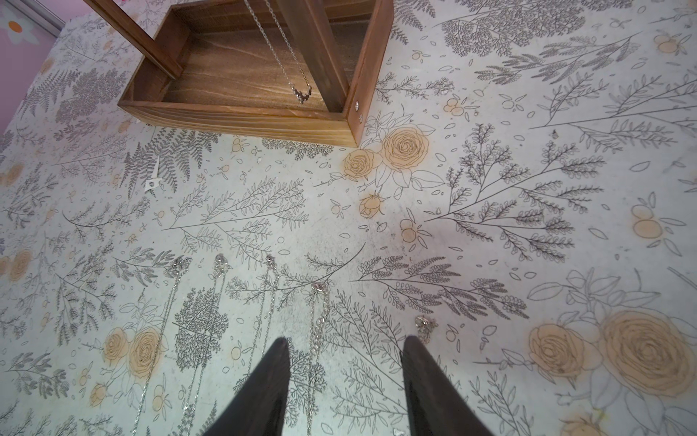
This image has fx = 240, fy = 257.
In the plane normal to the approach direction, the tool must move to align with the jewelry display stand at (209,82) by 17cm to the left and 9cm up.
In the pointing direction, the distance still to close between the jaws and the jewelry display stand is 27cm.
